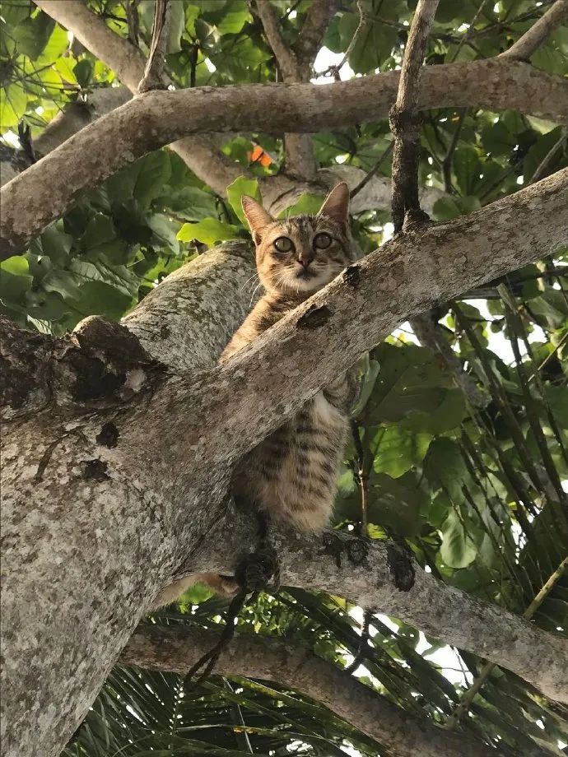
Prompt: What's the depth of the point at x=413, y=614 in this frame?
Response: 84.1 cm

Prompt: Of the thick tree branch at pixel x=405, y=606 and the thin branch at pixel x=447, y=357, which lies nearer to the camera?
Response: the thick tree branch

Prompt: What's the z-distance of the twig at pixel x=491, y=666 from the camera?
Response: 89.7 cm

